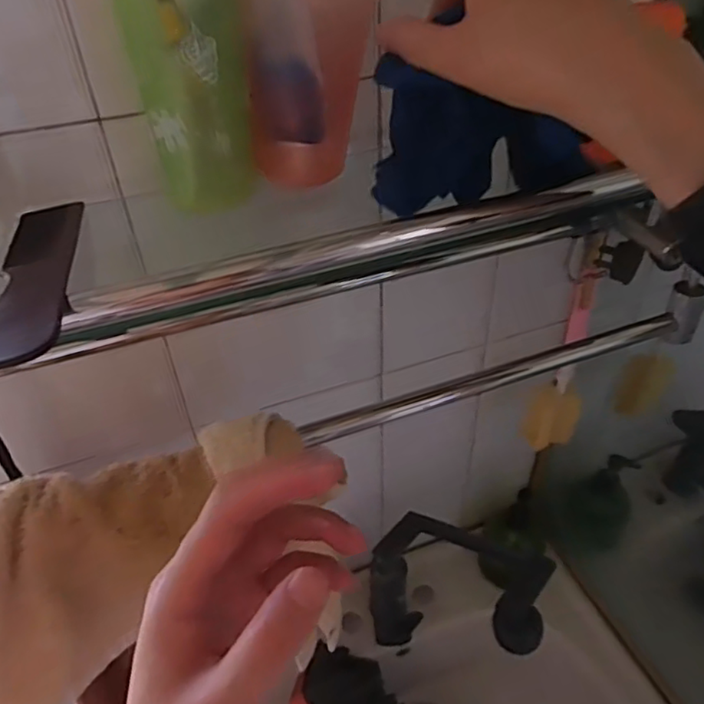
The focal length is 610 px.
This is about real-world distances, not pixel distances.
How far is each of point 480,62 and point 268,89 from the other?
0.154 metres

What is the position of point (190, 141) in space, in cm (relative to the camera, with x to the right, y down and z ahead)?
(-9.7, -12.7, 36.7)

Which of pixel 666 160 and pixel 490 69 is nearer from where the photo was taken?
pixel 666 160

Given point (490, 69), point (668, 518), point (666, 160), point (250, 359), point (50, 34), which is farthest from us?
point (668, 518)

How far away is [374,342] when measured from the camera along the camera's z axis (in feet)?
2.087

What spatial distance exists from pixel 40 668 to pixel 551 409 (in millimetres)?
518

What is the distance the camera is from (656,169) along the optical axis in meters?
0.253

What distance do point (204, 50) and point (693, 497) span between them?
949 mm

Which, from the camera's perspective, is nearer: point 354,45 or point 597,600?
point 354,45

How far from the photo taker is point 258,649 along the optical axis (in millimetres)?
218

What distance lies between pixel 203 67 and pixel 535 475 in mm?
673

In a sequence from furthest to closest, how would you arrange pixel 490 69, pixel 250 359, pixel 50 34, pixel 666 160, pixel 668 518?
pixel 668 518, pixel 250 359, pixel 50 34, pixel 490 69, pixel 666 160

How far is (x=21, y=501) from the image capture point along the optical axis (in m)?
0.355

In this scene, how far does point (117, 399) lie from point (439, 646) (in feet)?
1.816

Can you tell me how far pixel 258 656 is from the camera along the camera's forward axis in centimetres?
21.8

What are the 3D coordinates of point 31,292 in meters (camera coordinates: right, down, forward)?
(-0.141, -0.026, 0.269)

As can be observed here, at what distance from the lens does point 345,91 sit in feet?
1.292

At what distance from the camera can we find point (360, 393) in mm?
662

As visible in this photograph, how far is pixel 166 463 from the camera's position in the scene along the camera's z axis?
1.247 ft

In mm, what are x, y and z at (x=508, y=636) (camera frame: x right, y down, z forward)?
(154, 279, 599)

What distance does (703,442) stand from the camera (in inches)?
35.74

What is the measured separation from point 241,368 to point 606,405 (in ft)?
1.538

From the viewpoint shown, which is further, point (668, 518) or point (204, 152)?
point (668, 518)
